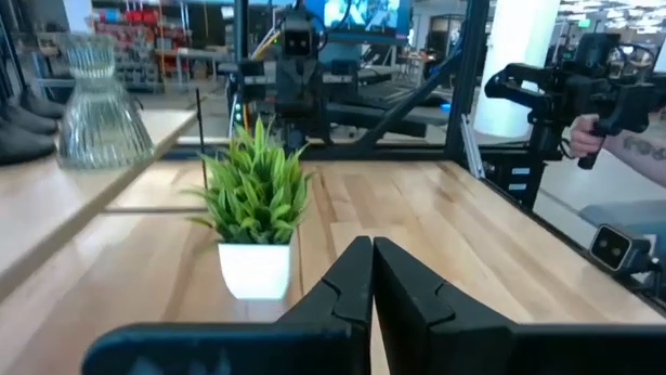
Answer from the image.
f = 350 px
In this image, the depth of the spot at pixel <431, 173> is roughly 50 centimeters.
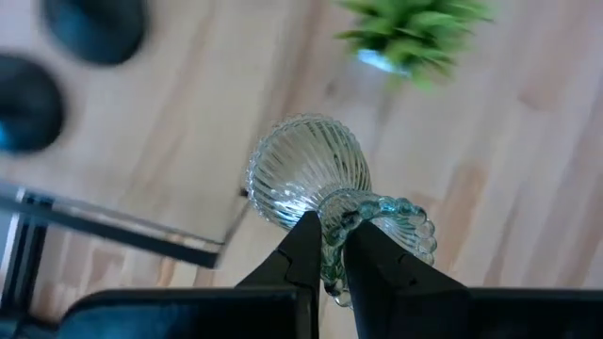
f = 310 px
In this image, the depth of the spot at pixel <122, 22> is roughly 19 centimeters.
